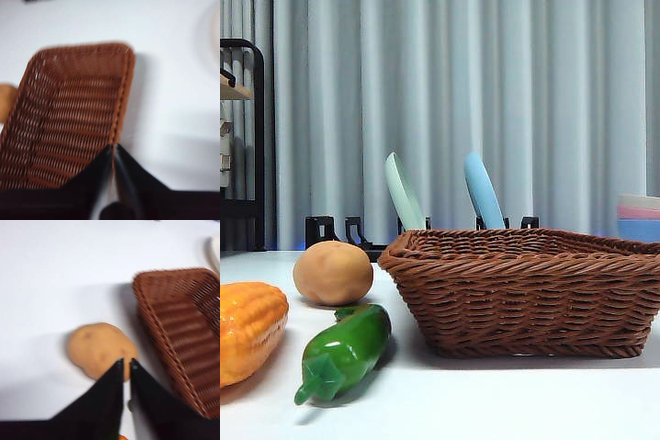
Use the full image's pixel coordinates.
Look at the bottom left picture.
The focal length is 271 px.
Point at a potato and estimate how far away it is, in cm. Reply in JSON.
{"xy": [101, 350], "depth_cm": 31.7}
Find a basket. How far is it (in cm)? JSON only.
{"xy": [212, 348], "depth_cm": 45.8}
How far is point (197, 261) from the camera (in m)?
0.620
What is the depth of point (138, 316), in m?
0.432
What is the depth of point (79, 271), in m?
0.446
